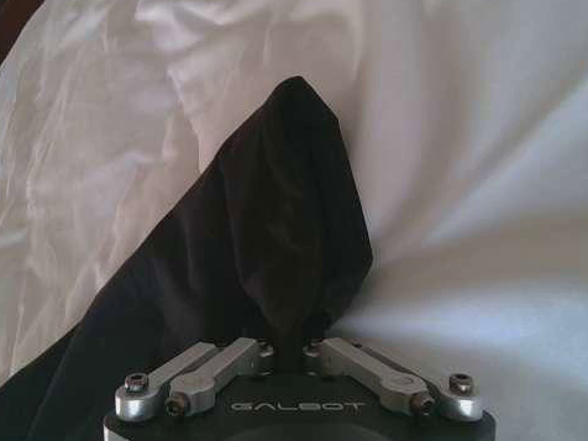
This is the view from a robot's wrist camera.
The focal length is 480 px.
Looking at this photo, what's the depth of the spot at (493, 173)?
17.4 centimetres
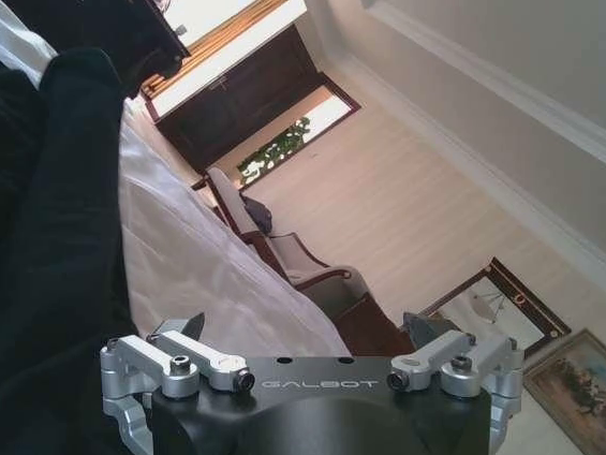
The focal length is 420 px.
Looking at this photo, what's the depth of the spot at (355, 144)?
464.4 centimetres
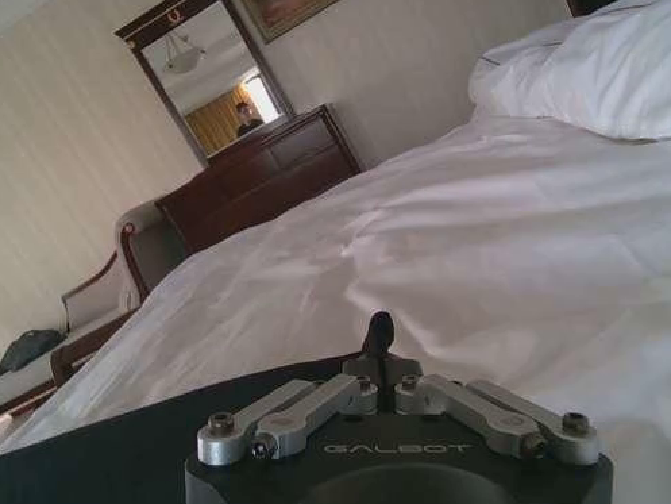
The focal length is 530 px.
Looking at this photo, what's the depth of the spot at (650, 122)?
49.7 centimetres
